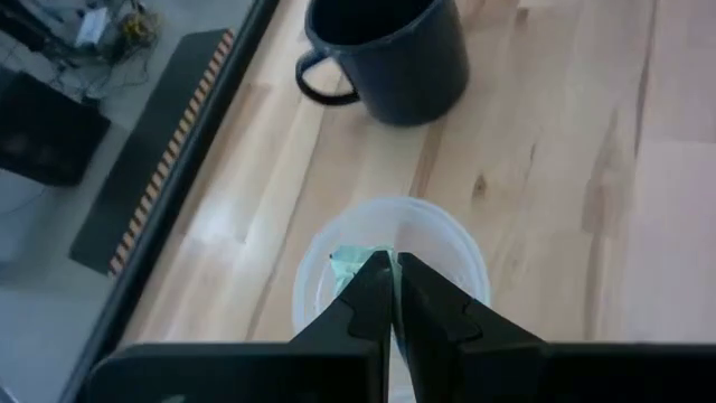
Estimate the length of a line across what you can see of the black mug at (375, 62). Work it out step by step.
Physical span ≈ 12.1 cm
Endpoints: (297, 62), (467, 62)
Span in pixels = 467 - 297 = 170 px
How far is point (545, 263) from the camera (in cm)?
20.8
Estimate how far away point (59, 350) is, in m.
1.577
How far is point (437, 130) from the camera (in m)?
0.271
